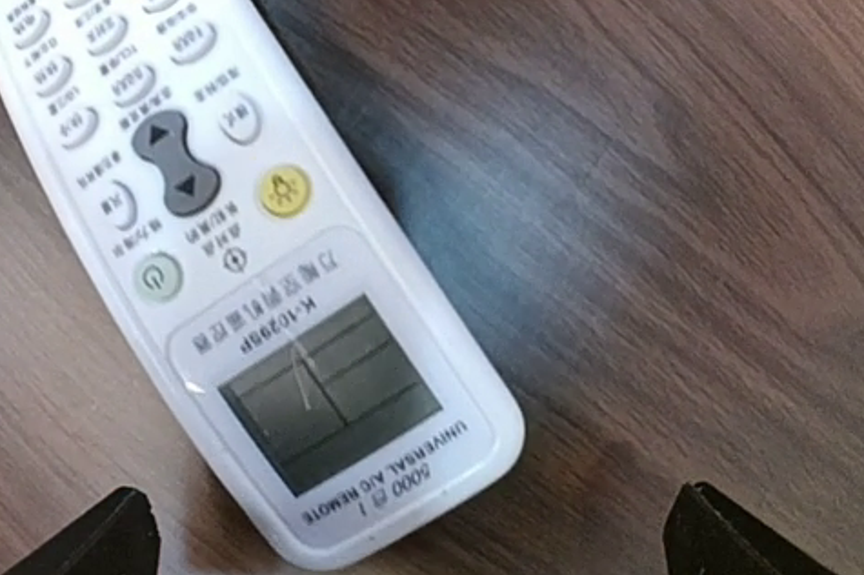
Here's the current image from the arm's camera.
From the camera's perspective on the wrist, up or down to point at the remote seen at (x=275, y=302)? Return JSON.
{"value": "up"}

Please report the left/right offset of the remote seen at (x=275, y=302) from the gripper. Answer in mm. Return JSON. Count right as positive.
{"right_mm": -22}

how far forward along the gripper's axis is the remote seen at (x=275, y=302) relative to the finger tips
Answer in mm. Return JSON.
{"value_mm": 17}

